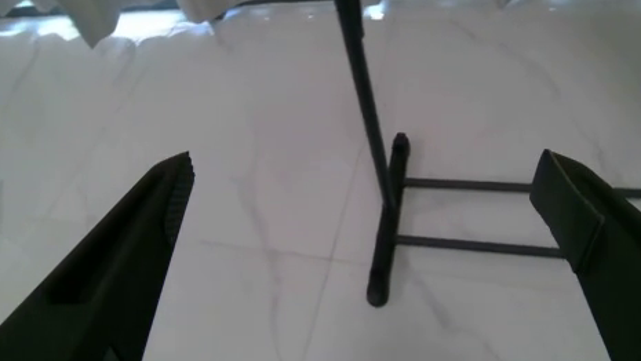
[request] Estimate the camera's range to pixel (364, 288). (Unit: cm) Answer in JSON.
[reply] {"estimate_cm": 88.6}
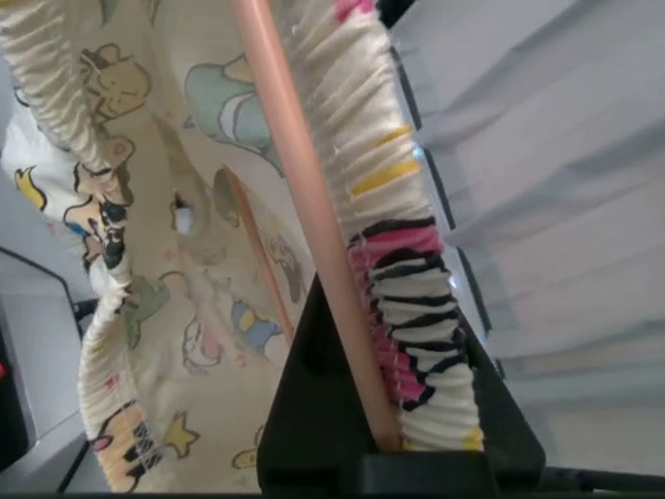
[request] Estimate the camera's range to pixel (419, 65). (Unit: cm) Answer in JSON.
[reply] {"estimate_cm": 172.9}
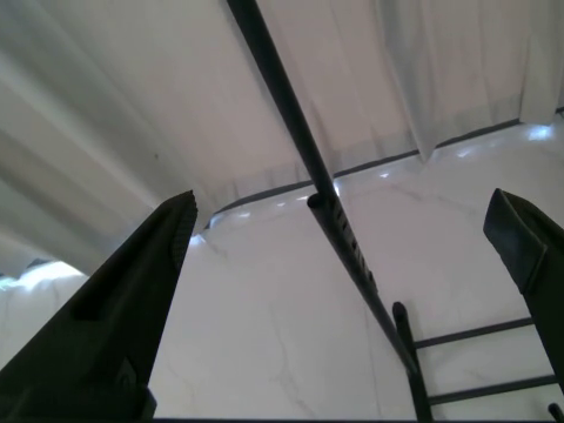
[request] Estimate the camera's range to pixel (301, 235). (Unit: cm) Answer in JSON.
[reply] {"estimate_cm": 140.9}
